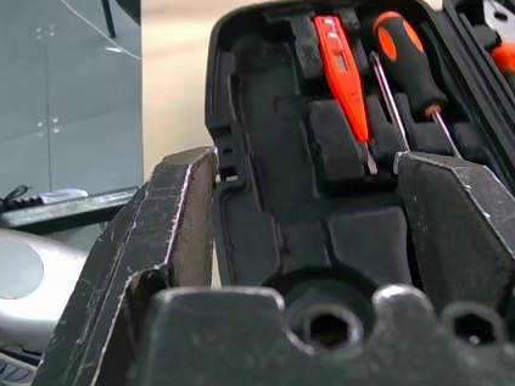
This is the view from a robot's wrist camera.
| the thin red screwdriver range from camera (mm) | 272 |
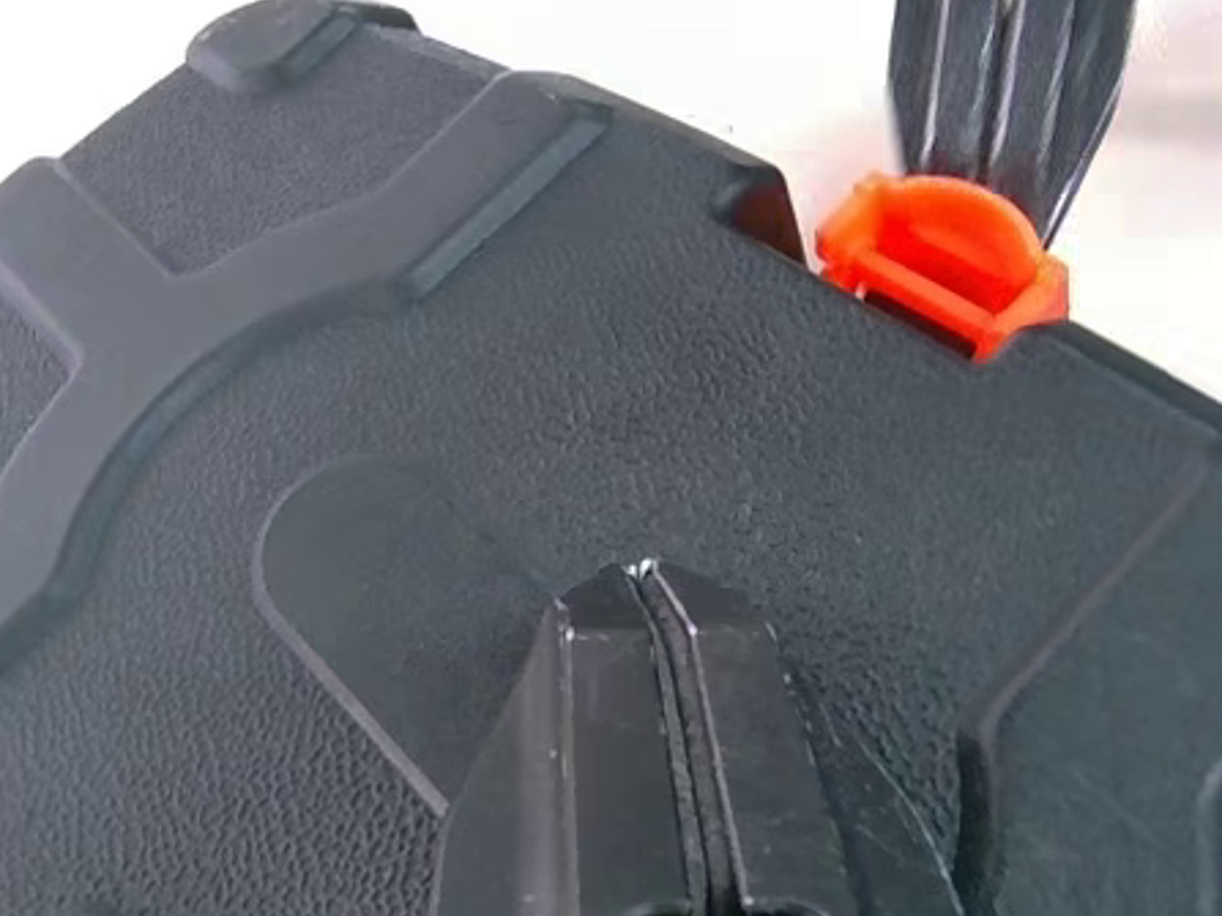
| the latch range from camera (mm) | 125 |
